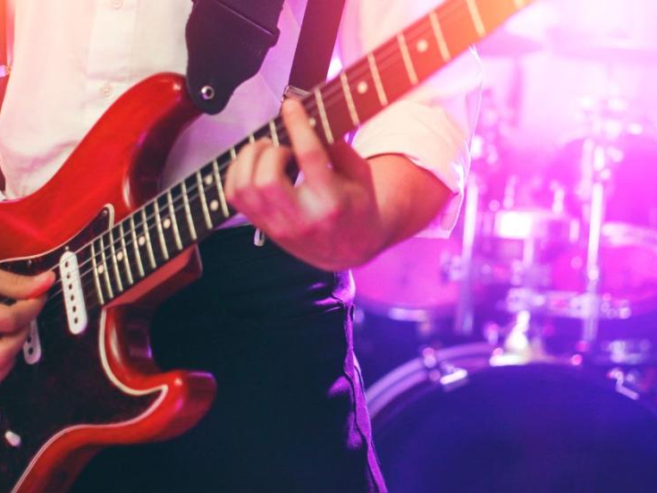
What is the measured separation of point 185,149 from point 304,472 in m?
0.45

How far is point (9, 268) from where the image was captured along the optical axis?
1.06 metres

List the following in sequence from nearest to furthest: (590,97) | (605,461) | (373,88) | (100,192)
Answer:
(373,88) → (100,192) → (605,461) → (590,97)

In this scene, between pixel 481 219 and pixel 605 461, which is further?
pixel 481 219

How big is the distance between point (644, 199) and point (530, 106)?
115 centimetres

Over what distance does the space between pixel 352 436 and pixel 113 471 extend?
12.3 inches

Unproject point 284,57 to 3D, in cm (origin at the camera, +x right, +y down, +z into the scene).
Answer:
(-6, -26, 108)

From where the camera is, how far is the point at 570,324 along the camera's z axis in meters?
3.36

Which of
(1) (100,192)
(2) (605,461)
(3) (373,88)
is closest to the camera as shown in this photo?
(3) (373,88)

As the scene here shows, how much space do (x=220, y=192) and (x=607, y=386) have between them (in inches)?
61.1

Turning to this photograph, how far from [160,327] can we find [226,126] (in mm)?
279

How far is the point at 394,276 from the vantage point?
4.14 m

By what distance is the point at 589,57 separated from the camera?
12.4ft

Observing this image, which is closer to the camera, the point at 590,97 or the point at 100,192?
the point at 100,192

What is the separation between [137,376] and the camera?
90 cm

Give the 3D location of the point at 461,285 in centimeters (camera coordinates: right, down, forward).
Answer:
(61, 18, 355)

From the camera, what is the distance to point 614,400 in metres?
2.05

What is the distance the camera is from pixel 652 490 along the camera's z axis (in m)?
2.03

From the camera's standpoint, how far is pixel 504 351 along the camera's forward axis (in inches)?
92.4

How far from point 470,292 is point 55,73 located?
8.82 feet

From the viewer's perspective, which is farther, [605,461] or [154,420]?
[605,461]

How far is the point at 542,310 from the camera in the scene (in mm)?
3197

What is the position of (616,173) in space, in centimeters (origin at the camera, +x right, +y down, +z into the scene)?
(132, -34, 359)
